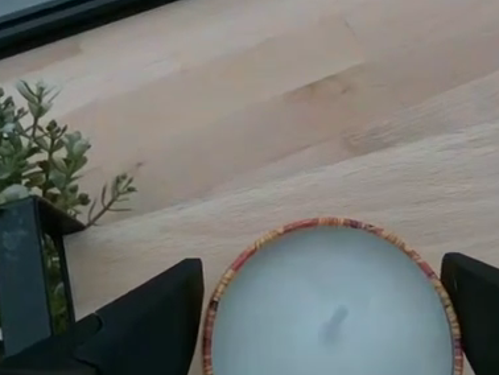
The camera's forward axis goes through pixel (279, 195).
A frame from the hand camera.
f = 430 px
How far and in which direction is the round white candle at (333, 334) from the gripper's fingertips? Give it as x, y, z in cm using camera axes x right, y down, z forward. (0.3, 1.3, -1.0)
